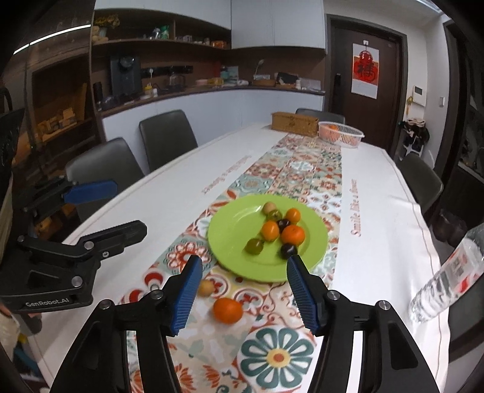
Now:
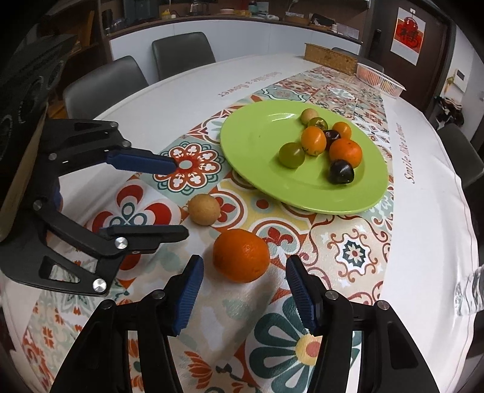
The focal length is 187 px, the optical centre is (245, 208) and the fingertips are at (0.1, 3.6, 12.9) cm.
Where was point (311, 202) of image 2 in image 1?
[268, 276]
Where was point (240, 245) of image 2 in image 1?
[227, 304]
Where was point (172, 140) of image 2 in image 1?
[175, 238]
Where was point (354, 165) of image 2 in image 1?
[298, 244]
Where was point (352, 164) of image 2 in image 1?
[296, 244]
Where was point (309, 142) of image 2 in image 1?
[267, 233]
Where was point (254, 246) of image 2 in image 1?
[235, 304]
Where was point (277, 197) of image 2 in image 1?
[247, 276]
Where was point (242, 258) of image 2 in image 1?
[229, 310]
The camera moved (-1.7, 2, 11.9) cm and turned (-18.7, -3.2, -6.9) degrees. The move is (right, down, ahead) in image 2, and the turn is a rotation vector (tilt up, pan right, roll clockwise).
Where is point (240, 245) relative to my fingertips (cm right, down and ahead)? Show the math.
Same point in image 1: (227, 304)
Lens distortion: too large to triangulate
Depth: about 11.2 cm
Right of the camera = (x - centre x) * depth / focal length = (240 - 245) * 11.2 / 187 = -0.3 cm
Down from the camera = (y - centre y) * depth / focal length = (245 - 208) * 11.2 / 187 = 2.2 cm
From the fingertips = (right, down, depth) - fingertips = (-0.3, 2.2, 11.2) - (0.1, 3.6, 12.9) = (-0.4, -1.4, -1.7) cm
Is that point where the fingertips would close? maybe
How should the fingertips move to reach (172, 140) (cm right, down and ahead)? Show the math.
Same point in image 1: (175, 238)
Lens distortion: too large to triangulate
Depth: about 22.8 cm
Right of the camera: about -9.8 cm
Down from the camera: about -9.2 cm
From the fingertips = (right, down, depth) - fingertips = (-9.8, -9.2, 22.8) - (0.1, 3.6, 12.9) = (-9.9, -12.8, 9.9) cm
Is that point where the fingertips would close? no
